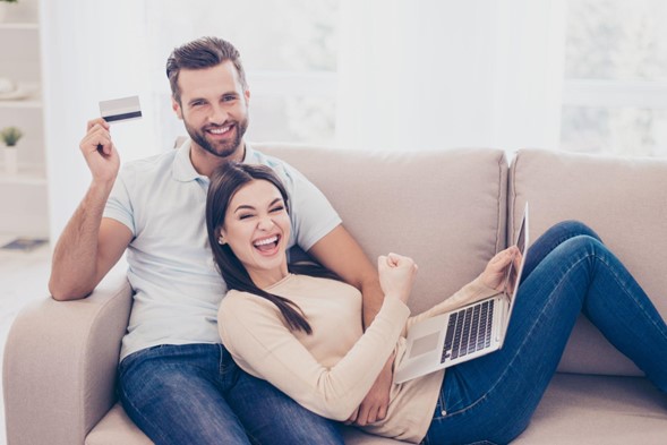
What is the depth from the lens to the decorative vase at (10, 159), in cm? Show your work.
Edge pixels: (9, 146), (10, 174)
True span across the line of sight ≈ 13.3 cm
Span in pixels = sqrt((10 - 9)^2 + (174 - 146)^2) = 28 px
Focal length ≈ 810 px
Distance = focal length * true span / span in pixels = 810 * 13.3 / 28 = 384.8 cm
